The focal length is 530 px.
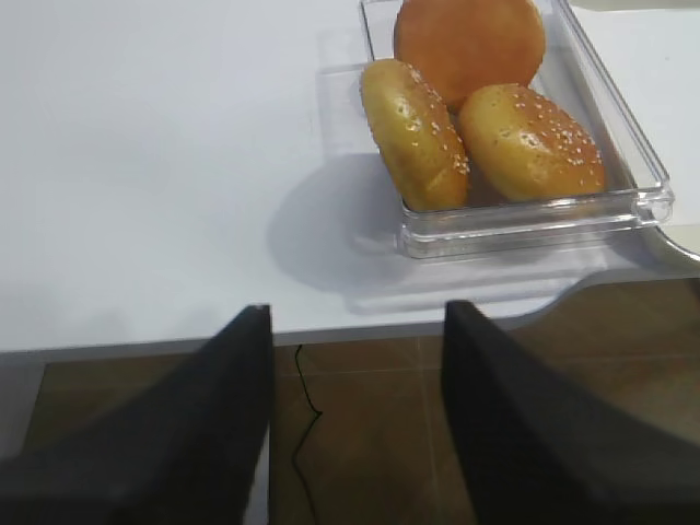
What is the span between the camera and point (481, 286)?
29.4cm

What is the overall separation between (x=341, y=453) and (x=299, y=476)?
0.281 feet

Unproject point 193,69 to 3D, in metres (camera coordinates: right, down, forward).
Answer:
(-0.122, -0.130, 0.417)

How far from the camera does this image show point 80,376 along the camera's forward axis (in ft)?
3.659

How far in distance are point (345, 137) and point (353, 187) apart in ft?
0.157

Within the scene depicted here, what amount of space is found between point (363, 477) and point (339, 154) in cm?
77.9

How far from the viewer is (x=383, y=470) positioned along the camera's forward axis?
971 mm

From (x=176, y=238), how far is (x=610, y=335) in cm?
106.5

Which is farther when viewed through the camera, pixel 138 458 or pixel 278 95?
pixel 278 95

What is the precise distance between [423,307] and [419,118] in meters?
0.100

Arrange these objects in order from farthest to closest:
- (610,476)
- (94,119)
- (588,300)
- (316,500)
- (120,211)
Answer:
1. (588,300)
2. (316,500)
3. (94,119)
4. (120,211)
5. (610,476)

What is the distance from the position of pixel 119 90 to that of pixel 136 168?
0.087 metres

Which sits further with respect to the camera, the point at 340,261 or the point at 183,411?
the point at 340,261

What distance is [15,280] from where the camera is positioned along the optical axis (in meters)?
0.305

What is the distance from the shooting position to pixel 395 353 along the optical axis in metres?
1.105

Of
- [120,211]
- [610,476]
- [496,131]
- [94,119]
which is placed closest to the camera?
[610,476]

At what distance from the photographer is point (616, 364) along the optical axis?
3.580 feet

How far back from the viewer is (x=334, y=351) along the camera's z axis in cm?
110.8

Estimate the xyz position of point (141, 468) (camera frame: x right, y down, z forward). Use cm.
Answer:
(-2.2, 2.4, 5.6)

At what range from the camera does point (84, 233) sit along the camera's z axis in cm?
32.4

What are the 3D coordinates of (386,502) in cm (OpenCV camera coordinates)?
(6.2, 46.0, 93.9)

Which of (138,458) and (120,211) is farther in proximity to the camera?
(120,211)

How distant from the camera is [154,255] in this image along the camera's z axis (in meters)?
0.312
